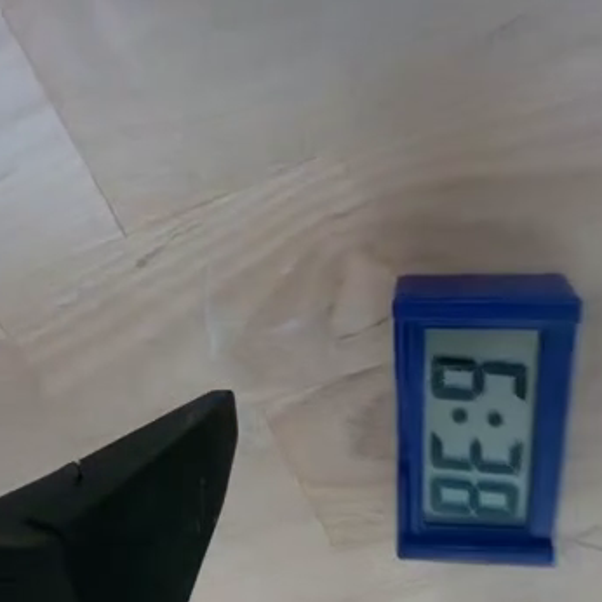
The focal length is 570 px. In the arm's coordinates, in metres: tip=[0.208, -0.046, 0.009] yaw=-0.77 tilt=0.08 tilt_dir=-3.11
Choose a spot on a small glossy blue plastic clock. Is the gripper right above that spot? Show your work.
Small glossy blue plastic clock: pixel (484, 416)
Spot straight below the gripper: (432, 377)
Gap right in the picture ≈ 0.012 m
Gap up in the picture ≈ -0.009 m
Picture right, in the arm's axes = (cos(yaw), sin(yaw)) = (cos(-0.77), sin(-0.77)) = (0.718, -0.696)
Picture up, in the arm's axes = (-sin(yaw), cos(yaw)) = (0.696, 0.718)
Move = gap right × picture right + gap up × picture up = 0.012 × (0.718, -0.696) + (-0.009) × (0.696, 0.718) = (0.002, -0.015) m
Goal = tip + move = (0.208, -0.046) + (0.002, -0.015) = (0.210, -0.061) m
Length of the move = √(0.002² + (-0.015)²) = 0.015 m
Lined up (within 0.02 m)? 0.015 < 0.02, so yes
